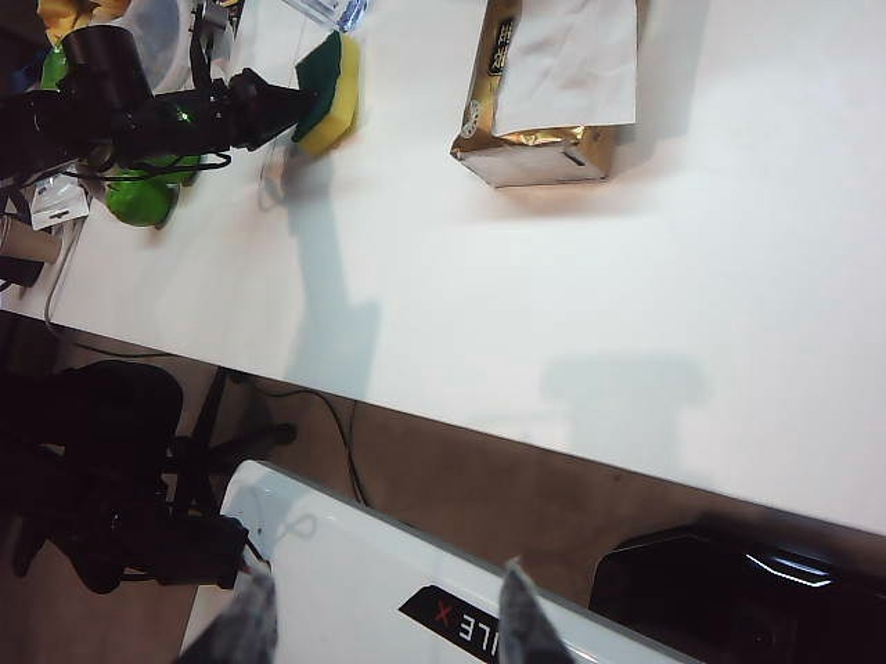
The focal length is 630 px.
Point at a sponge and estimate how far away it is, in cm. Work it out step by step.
Location: (327, 69)
Opposite edges: (323, 152), (329, 34)
Size in pixels = √((329 - 323)² + (152 - 34)²) = 118 px
Real size ≈ 11.5 cm
Distance from the camera = focal length × real size / size in pixels = 630 × 11.5 / 118 = 61.4 cm
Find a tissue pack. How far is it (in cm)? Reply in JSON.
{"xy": [543, 155], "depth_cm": 39.5}
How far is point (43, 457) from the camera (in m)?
0.477
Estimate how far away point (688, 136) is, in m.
0.374
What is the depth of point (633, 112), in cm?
36.2
